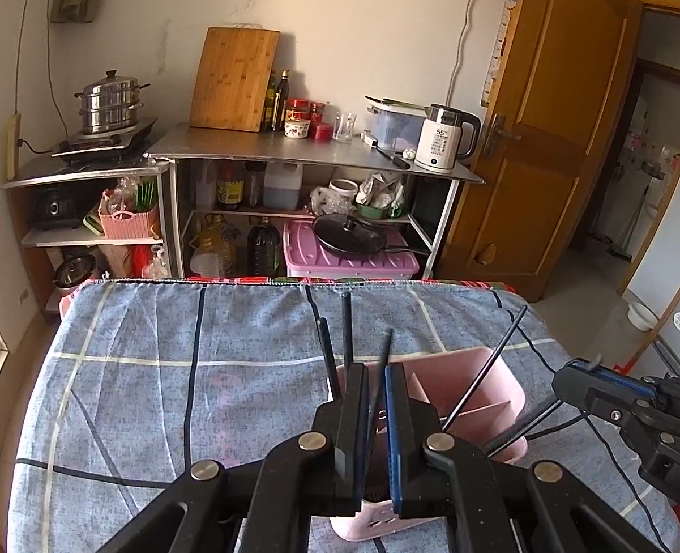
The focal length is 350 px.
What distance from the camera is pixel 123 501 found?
0.226 metres

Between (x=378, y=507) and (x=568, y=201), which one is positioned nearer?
(x=378, y=507)

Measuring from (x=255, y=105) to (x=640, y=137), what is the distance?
3545 mm

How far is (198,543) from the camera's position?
48 millimetres

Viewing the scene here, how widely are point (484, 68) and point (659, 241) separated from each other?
1970mm

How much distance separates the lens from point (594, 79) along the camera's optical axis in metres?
1.093

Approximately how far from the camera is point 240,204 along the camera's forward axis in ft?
4.767

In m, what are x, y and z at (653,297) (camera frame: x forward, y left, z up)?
(1.900, -2.428, -0.157)

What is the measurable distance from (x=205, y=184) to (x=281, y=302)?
105.5 centimetres

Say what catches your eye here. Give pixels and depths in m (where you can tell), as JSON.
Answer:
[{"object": "dark chopstick", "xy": [388, 346]}, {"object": "white kettle", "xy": [444, 139], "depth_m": 1.113}, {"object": "blue checked cloth", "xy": [158, 396], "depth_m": 0.334}, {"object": "pink utensil holder", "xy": [471, 369], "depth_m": 0.280}]

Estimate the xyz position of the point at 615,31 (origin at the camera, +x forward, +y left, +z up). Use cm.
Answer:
(93.3, -124.9, 119.3)

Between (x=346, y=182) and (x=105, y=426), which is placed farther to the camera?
(x=346, y=182)

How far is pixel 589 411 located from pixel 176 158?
46.71 inches

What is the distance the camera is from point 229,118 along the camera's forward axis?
4.199 ft

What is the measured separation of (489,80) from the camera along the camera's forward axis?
1.397 m

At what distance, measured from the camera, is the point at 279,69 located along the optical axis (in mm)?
1273

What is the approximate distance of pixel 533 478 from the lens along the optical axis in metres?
0.059
